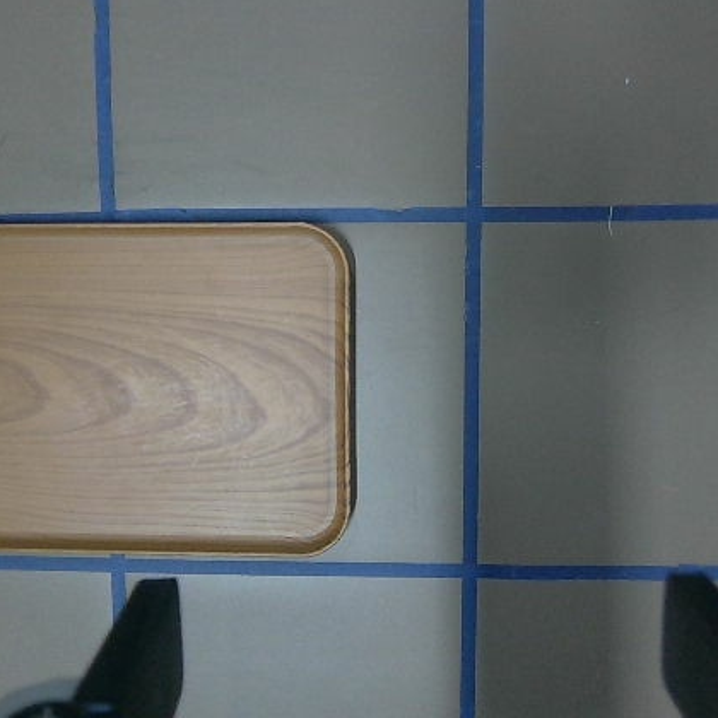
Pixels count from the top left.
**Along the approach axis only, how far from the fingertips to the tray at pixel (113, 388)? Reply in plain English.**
Roughly 374 mm ahead of the tips.

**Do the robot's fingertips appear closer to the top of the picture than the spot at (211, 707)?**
Yes.

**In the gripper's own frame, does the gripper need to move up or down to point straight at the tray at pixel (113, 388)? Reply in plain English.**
For pointing at the tray at pixel (113, 388), the required vertical shift in the end effector's frame is down.

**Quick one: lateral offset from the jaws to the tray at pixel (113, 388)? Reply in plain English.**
Roughly 176 mm to the left for the tray at pixel (113, 388).

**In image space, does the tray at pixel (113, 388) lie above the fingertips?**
Yes.

